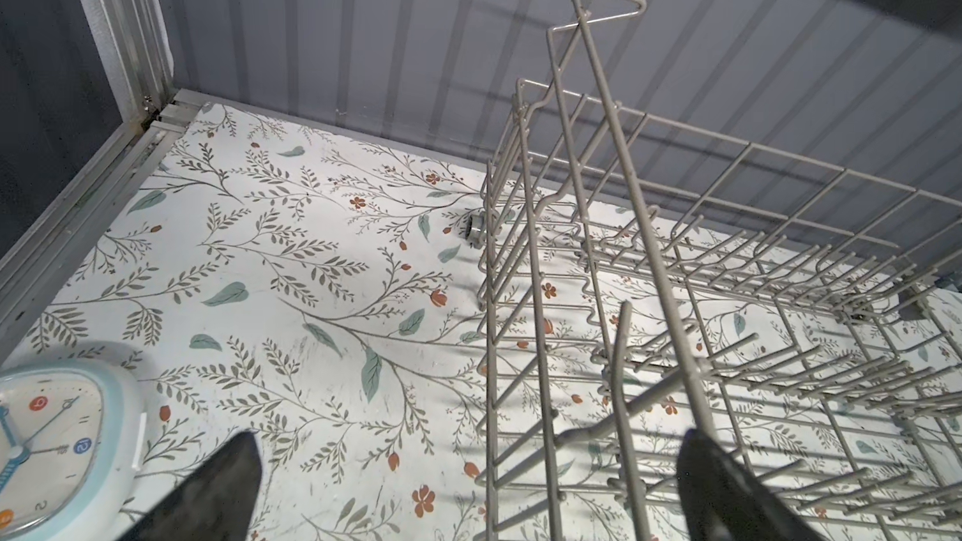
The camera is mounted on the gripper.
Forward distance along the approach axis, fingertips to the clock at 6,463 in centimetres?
Something like 8.9 centimeters.
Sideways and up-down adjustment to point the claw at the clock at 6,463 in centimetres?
Jog 24.4 centimeters left and 12.7 centimeters down.
